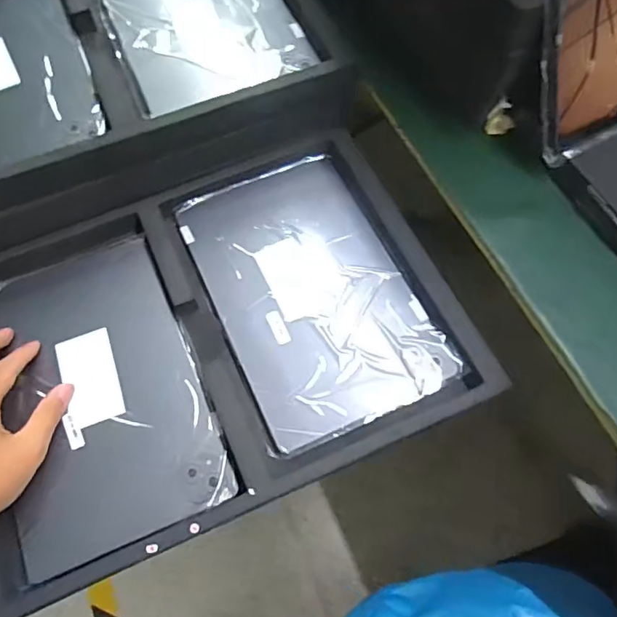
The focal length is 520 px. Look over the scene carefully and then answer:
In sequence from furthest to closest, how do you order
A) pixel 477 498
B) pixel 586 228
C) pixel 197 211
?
pixel 477 498, pixel 197 211, pixel 586 228

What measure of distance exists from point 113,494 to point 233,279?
0.687ft

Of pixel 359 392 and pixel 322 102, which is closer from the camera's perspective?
pixel 359 392

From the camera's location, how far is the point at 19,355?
16.18 inches

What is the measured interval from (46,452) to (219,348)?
160 millimetres

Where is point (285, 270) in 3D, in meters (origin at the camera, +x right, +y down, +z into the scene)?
(-0.022, -0.036, 0.489)

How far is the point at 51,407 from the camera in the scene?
40.5cm

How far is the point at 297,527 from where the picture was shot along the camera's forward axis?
40.54 inches

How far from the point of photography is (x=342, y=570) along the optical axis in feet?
3.33

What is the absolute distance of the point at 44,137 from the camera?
1.500 feet

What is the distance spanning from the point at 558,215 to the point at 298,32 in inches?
11.69

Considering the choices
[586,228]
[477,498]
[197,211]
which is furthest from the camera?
[477,498]

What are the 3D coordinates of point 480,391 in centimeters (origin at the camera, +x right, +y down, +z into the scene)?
(13.8, 6.7, 43.4)

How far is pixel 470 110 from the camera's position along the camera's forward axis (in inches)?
18.17

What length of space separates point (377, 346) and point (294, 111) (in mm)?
248

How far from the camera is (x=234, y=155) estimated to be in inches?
20.49

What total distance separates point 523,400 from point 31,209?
0.86m

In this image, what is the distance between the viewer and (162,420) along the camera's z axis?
1.396 feet

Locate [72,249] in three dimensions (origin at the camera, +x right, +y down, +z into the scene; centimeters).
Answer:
(-22.0, -5.5, 47.0)

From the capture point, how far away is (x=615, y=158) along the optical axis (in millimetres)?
425

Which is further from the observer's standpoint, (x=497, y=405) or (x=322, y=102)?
(x=497, y=405)

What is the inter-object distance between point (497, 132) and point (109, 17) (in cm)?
39.9

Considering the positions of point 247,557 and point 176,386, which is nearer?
point 176,386
